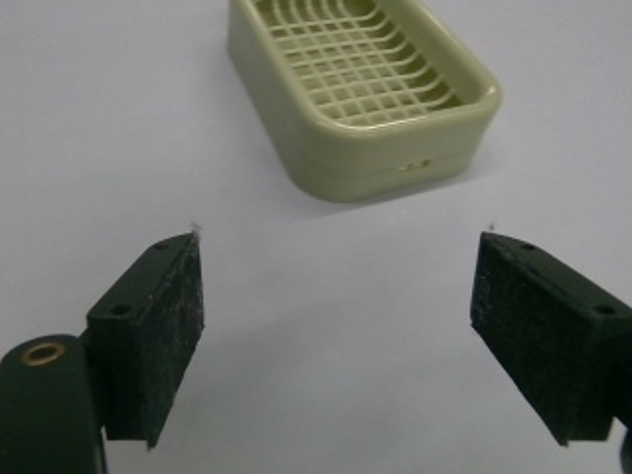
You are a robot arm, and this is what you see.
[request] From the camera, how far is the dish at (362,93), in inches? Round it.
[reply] Maybe 8 inches.
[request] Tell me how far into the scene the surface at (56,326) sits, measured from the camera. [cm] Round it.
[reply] About 13 centimeters from the camera.
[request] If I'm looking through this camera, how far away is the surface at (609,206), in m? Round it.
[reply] 0.19 meters from the camera.
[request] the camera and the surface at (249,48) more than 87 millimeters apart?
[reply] yes
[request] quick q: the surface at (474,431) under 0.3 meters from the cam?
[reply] yes
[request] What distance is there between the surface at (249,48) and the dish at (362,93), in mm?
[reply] roughly 53 millimeters
